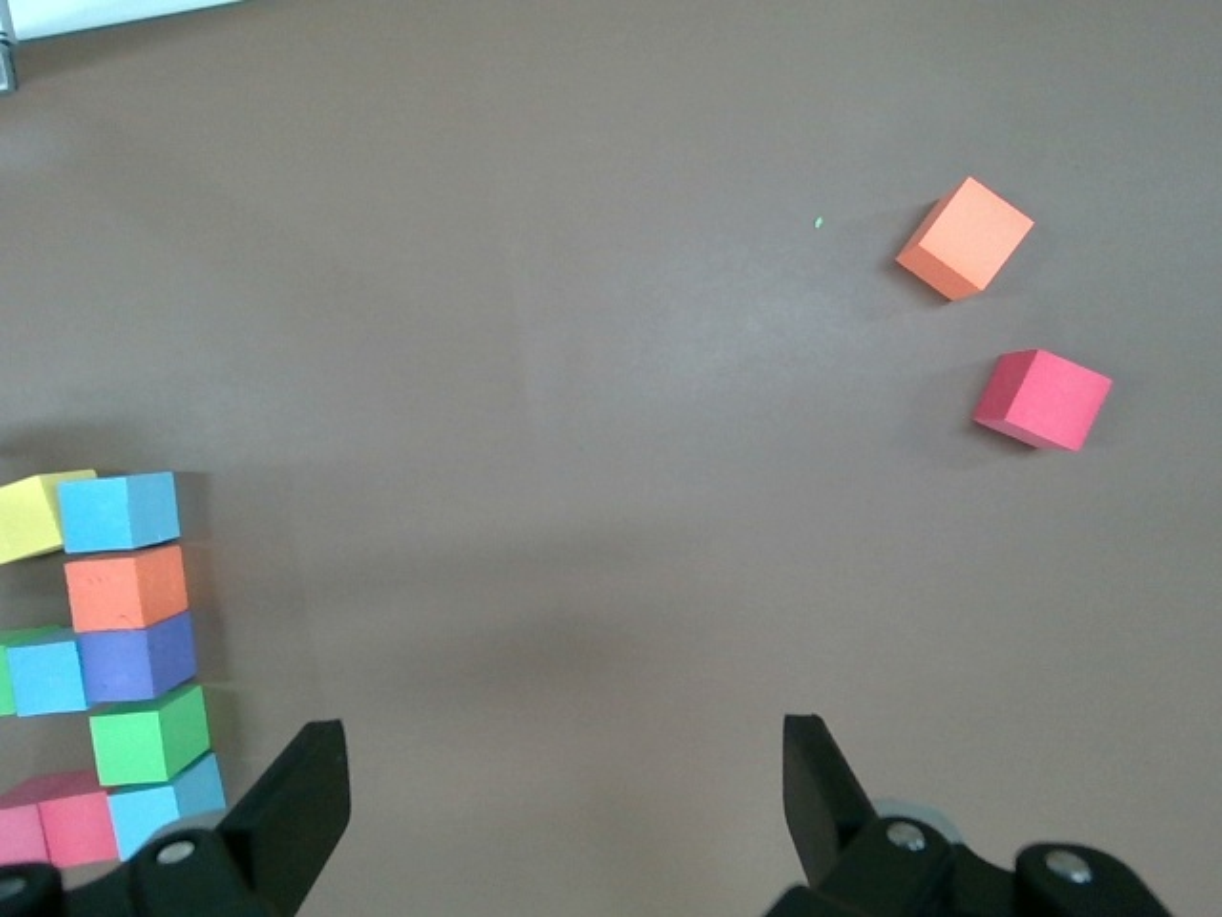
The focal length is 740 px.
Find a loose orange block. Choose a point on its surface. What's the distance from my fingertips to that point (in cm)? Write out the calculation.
Where the fingertips would meet: at (567, 730), depth ≈ 16.4 cm
Loose orange block: at (969, 237), depth ≈ 54.9 cm
Ahead = object depth - fingertip depth = 54.9 - 16.4 = 38.5 cm
Right of the fingertips ≈ 27.5 cm
Down from the fingertips ≈ -22.7 cm
Straight-line distance = sqrt(ahead^2 + right^2 + down^2) = sqrt(38.5^2 + 27.5^2 + (-22.7)^2) = 52.5 cm
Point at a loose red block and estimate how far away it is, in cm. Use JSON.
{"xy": [1045, 400], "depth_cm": 55.9}
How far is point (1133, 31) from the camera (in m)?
0.588
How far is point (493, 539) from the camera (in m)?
0.648
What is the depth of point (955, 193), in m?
0.545
